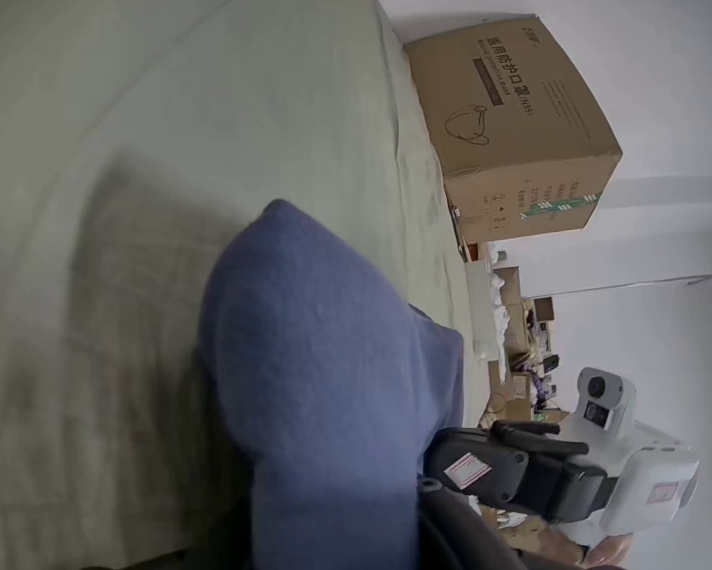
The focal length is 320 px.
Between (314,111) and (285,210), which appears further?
(314,111)

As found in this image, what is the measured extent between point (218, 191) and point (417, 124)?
0.580 meters

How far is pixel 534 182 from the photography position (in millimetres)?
747

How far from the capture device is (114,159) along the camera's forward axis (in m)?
0.059

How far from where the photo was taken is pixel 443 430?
156 millimetres

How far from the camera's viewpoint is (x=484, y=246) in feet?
4.586

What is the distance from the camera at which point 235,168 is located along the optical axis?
0.330 ft

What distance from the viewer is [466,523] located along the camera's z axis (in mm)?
59

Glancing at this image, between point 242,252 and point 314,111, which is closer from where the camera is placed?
point 242,252

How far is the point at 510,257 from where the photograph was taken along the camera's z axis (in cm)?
281.9

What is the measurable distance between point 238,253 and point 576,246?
3361 millimetres

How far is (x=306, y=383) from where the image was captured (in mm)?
59

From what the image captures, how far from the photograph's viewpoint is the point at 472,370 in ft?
2.139

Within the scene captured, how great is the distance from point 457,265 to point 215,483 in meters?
0.651

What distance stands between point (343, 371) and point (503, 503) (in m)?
0.150

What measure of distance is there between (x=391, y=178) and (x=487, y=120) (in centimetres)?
64.9

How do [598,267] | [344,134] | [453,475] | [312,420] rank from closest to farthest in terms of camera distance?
[312,420] < [453,475] < [344,134] < [598,267]

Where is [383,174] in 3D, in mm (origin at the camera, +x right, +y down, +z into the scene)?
(23, -95, 263)

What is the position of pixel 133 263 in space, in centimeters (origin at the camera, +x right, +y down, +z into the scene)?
(-5.1, -0.7, 6.2)

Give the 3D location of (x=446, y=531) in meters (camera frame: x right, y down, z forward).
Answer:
(0.022, 0.058, 0.058)

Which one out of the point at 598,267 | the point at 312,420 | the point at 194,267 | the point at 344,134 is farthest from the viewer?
the point at 598,267

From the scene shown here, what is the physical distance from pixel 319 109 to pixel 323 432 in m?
0.176
